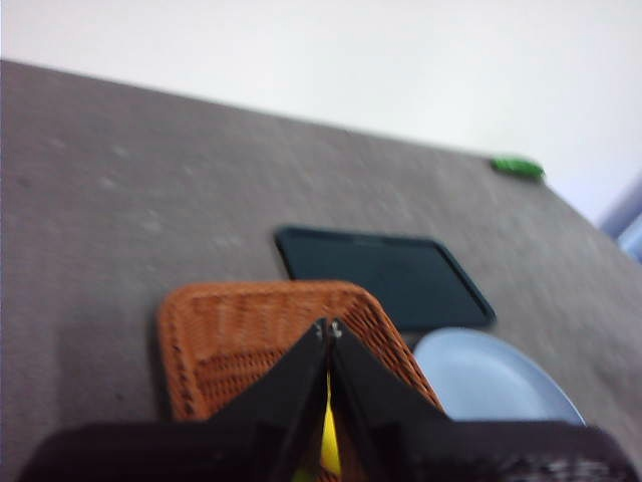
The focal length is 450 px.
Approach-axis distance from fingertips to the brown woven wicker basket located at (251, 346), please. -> 21.5cm.
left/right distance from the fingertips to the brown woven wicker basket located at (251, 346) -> 6.5cm left.
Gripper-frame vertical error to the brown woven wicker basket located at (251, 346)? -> 14.7cm down.
